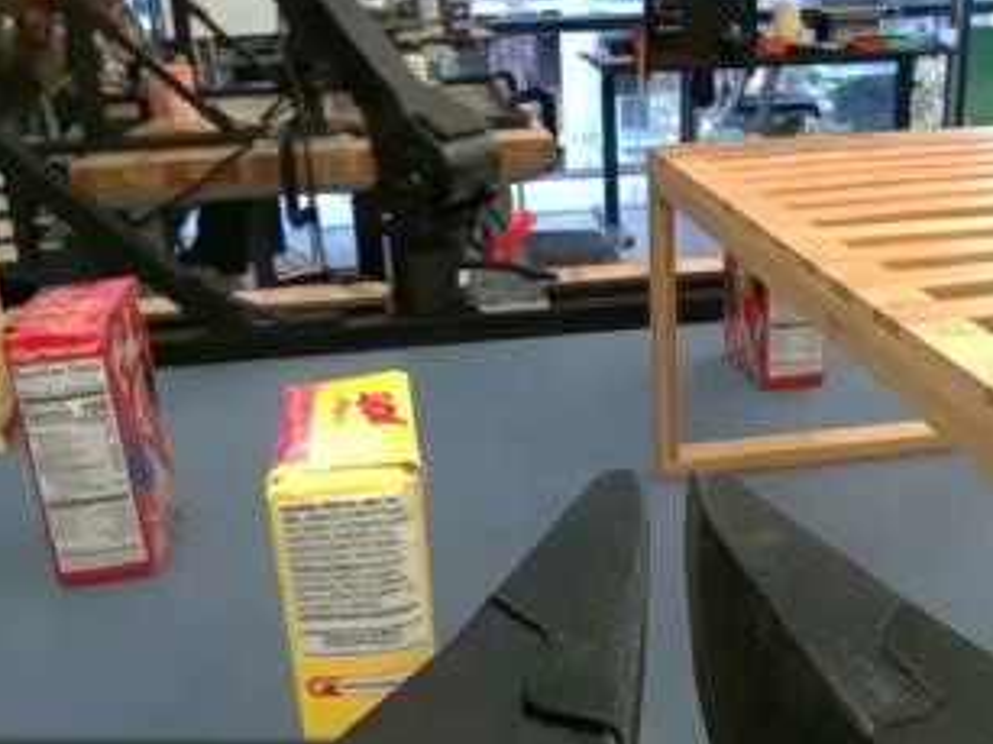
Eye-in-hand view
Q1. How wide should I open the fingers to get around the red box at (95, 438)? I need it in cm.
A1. 5.8 cm

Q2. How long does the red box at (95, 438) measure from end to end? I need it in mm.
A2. 132 mm

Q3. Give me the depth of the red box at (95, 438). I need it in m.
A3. 0.447 m

